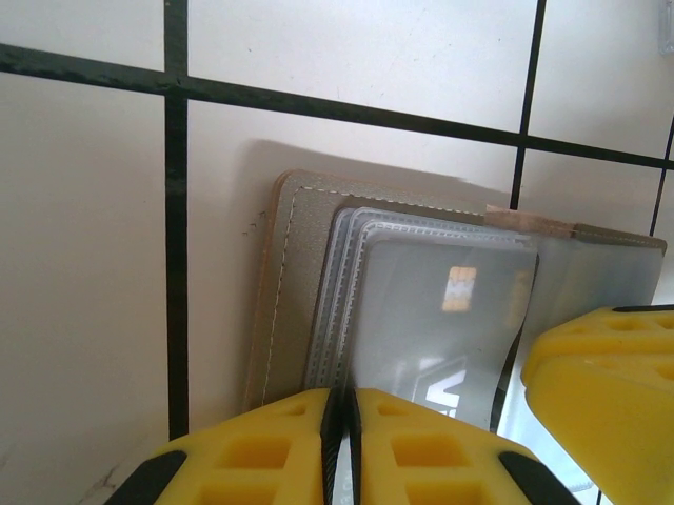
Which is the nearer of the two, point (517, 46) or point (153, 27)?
point (153, 27)

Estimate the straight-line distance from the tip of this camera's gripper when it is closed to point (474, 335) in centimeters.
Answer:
4.1

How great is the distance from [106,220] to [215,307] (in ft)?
0.09

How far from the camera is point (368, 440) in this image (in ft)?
0.22

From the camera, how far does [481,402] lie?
0.12m

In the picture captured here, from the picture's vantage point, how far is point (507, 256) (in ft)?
0.36

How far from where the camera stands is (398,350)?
0.10 meters

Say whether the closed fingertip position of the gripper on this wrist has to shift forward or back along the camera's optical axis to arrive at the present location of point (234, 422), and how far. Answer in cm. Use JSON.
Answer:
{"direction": "back", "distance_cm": 2.0}

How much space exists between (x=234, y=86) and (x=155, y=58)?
0.01m

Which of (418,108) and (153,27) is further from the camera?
(418,108)

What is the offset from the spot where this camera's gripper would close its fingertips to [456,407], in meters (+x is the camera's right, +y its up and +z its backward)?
(0.032, -0.007, -0.019)

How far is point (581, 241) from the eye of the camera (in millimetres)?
132

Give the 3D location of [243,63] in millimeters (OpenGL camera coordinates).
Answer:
(-17, 36, -79)

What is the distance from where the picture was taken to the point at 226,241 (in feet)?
0.27

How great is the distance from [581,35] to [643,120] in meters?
0.05

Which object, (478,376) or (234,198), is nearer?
(234,198)

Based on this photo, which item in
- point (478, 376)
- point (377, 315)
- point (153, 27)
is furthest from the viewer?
point (478, 376)

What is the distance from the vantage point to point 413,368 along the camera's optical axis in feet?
0.33

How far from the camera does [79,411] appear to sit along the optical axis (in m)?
0.07

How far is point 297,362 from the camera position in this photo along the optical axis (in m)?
0.09

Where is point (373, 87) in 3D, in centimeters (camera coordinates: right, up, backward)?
(0.9, 3.8, -9.5)

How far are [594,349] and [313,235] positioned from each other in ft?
0.27

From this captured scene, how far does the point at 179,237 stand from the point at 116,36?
3.5 centimetres

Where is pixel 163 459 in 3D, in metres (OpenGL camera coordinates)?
(-0.026, -0.030, -0.062)

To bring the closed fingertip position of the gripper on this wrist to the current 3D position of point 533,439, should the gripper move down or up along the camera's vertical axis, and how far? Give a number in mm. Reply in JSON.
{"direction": "down", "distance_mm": 27}

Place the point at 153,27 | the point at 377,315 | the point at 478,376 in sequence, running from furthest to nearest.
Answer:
the point at 478,376
the point at 377,315
the point at 153,27

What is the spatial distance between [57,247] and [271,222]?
1.46 inches
